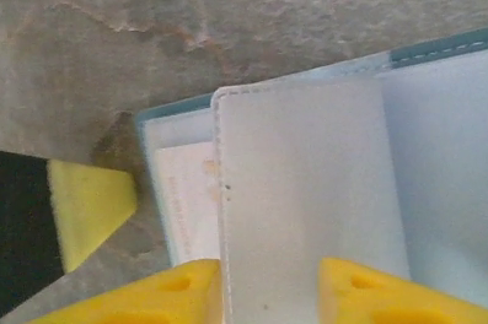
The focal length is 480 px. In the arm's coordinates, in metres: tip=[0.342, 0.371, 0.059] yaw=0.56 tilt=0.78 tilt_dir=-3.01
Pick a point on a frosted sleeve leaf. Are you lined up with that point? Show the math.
Frosted sleeve leaf: at (294, 177)
Going straight down, the gripper lands at: (288, 268)
Gap right in the image ~ -0.005 m
Gap up in the image ~ 0.017 m
Image right, in the arm's axes = (cos(yaw), sin(yaw)) = (cos(0.56), sin(0.56)) = (0.847, 0.531)
Image up, in the arm's axes = (-sin(yaw), cos(yaw)) = (-0.531, 0.847)
Move = gap right * image right + gap up * image up = -0.005 * (0.847, 0.531) + 0.017 * (-0.531, 0.847) = (-0.013, 0.012) m
New position = tip + move = (0.342, 0.371) + (-0.013, 0.012) = (0.329, 0.383) m
Length of the move = sqrt((-0.013)**2 + 0.012**2) = 0.018 m
Lined up (within 0.02 m)? 0.018 < 0.02, so yes
